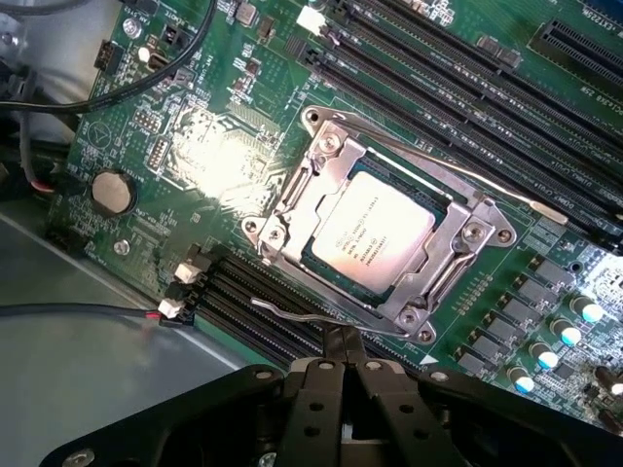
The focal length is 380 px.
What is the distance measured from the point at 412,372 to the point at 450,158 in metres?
0.098

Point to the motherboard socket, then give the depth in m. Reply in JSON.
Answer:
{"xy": [458, 249], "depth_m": 0.159}

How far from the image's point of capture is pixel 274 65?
6.20 inches

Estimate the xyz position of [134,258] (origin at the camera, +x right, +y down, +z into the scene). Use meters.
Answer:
(-0.089, 0.010, 0.192)

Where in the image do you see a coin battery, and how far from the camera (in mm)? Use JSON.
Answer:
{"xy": [110, 192], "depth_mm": 179}

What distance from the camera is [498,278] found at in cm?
16.2

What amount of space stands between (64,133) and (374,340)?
0.190 metres

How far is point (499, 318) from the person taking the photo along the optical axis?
15.9 cm

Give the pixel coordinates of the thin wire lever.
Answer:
[281,312]

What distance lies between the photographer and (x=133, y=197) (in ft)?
0.592

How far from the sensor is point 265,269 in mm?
180

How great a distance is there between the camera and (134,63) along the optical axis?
16.8 centimetres

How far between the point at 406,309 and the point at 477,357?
0.038 m

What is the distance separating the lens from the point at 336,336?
0.466 ft

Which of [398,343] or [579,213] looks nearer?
[579,213]

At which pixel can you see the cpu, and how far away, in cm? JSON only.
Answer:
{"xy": [373, 231], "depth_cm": 15.9}

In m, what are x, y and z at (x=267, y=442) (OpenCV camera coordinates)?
(-0.012, 0.055, 0.102)

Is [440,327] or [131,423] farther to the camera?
[440,327]

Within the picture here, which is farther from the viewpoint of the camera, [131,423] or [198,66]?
[198,66]

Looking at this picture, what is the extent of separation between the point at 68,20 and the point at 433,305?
8.52 inches

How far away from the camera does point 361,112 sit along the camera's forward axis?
155mm
